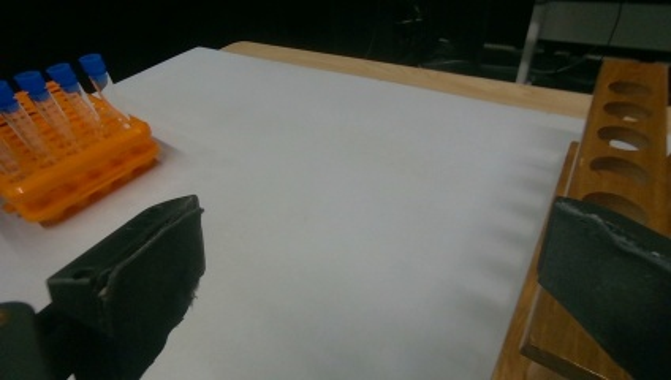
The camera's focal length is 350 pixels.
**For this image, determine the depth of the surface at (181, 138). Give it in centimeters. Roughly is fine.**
40cm.

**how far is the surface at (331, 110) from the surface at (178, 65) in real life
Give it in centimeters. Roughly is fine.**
34cm.

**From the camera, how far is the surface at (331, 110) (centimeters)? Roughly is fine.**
41cm.

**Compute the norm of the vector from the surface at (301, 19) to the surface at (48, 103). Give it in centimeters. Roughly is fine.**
151cm.

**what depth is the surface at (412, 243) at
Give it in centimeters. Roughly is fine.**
25cm.

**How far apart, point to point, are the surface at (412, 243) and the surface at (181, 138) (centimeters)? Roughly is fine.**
30cm.

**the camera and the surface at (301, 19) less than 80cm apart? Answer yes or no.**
No.

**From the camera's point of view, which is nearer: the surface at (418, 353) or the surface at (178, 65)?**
The surface at (418, 353).

